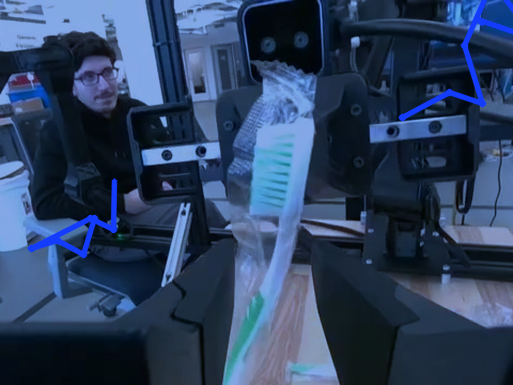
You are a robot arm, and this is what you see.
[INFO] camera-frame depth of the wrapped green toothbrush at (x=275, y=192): 0.3 ft.
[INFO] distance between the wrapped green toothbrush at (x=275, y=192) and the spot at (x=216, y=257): 0.1 ft.
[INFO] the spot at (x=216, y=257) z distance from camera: 0.3 ft.
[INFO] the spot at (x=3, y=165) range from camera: 8.6 ft.
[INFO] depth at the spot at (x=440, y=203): 1.7 ft.
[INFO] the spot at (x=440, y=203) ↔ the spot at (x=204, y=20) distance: 13.2 ft.
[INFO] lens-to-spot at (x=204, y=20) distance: 12.9 ft.
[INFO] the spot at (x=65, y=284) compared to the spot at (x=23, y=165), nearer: The spot at (x=65, y=284).
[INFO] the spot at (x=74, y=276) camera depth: 4.2 ft.
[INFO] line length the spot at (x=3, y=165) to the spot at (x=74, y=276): 6.4 ft.
